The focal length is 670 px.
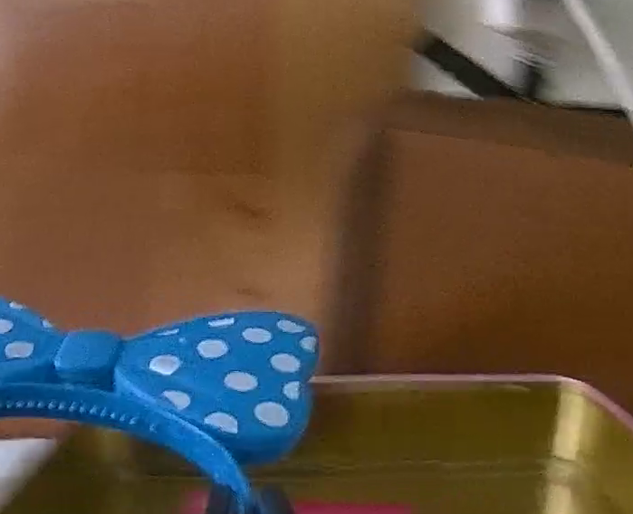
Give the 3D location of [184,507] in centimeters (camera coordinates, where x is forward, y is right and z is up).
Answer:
(36.4, -7.5, -14.4)

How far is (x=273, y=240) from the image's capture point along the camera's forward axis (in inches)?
17.13

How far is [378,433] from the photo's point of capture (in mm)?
398

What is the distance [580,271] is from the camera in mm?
416

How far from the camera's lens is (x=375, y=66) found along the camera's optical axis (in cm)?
41.3

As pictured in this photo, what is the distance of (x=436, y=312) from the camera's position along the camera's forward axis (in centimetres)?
42.2

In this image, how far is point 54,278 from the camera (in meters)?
0.437

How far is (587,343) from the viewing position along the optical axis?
42.2cm

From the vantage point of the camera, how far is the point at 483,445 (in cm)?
40.0

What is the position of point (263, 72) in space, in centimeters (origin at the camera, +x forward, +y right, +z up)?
(41.3, -3.1, 11.6)

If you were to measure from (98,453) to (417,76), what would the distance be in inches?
12.05

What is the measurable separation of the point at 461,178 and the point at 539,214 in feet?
0.180

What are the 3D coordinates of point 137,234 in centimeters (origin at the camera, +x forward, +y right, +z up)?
(43.4, -11.7, 1.6)

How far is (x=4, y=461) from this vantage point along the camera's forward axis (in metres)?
0.408

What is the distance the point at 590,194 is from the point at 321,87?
184 mm

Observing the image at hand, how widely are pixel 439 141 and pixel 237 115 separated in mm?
126

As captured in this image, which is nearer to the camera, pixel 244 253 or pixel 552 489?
pixel 552 489

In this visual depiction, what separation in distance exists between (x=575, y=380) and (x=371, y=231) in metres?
0.170

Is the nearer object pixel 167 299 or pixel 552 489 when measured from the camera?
pixel 552 489
